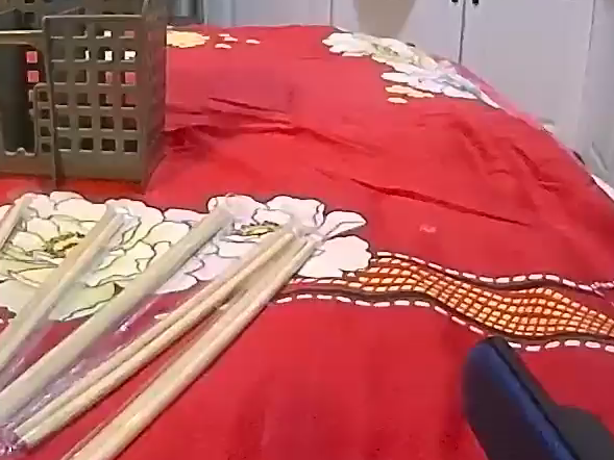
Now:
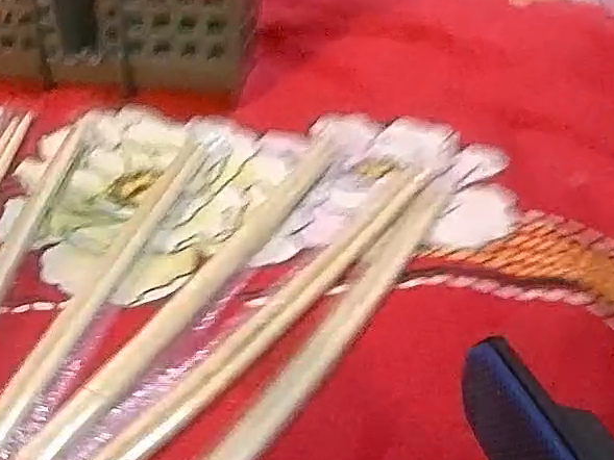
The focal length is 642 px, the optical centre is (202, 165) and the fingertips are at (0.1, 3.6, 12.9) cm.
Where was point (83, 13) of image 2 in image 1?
[22, 115]
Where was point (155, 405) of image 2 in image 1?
[83, 379]
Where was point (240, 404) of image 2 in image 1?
[147, 378]
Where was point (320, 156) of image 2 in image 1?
[214, 221]
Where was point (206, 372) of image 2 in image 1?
[121, 358]
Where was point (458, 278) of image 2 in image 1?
[323, 295]
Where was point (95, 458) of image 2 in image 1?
[39, 412]
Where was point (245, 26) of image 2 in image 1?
[152, 129]
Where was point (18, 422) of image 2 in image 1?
out of view
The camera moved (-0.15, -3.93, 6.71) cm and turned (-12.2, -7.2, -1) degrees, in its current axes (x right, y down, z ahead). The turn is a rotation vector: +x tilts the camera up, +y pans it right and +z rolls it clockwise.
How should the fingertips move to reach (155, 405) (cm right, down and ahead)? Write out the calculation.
In image 1: (83, 379)
Lens distortion: large, but it mostly cancels out here
Corrected for the turn = (83, 379) rotated by (12.2, 7.2, 1) degrees = (166, 232)
Parallax in y = 232 - 405 = -173 px
Pixels from centre = 232 - 165 = 67 px
Depth = (focal length * move down - pixels from centre * move ahead) / parallax = (642 * (-3.93) - 67 * 6.71) / (-173) = (-2523.06 - 449.57) / (-173) = -2972.63 / (-173) = 17.2 cm
Right of the camera: about -1.3 cm
Down from the camera: about 6.8 cm
Offset = (right, down, depth) - fingertips = (-1.3, 6.8, 17.2) - (0.1, 3.6, 12.9) = (-1.4, 3.2, 4.3) cm
If I closed now, would that point be between the fingertips? no
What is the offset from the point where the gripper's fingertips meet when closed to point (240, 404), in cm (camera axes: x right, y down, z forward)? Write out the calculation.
In image 1: (147, 378)
Lens distortion: small
Corrected for the turn = (147, 378) rotated by (12.2, 7.2, 1) degrees = (226, 233)
Parallax in y = 233 - 404 = -171 px
Pixels from centre = 233 - 165 = 68 px
Depth = (focal length * move down - pixels from centre * move ahead) / parallax = (642 * (-3.93) - 68 * 6.71) / (-171) = (-2523.06 - 456.28) / (-171) = -2979.34 / (-171) = 17.4 cm
Right of the camera: about 1.1 cm
Down from the camera: about 6.8 cm
Offset = (right, down, depth) - fingertips = (1.1, 6.8, 17.4) - (0.1, 3.6, 12.9) = (1.0, 3.2, 4.5) cm
If I closed now, would that point be between the fingertips? no
